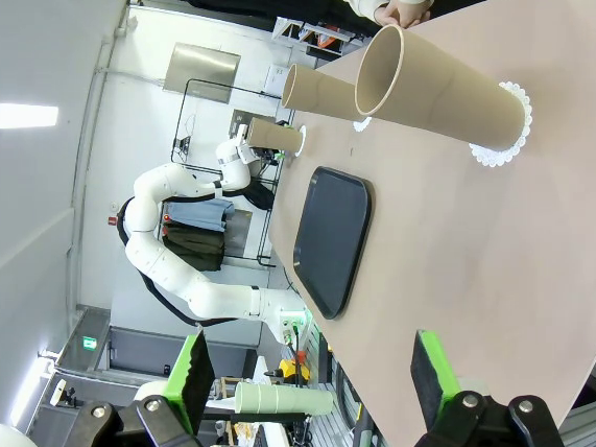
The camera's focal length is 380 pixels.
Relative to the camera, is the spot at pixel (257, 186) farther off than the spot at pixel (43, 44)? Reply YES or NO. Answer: YES.
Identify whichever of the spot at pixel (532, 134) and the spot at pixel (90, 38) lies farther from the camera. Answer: The spot at pixel (90, 38).
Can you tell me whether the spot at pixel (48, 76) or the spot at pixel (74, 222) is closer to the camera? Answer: The spot at pixel (48, 76).
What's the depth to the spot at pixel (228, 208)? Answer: 15 feet.
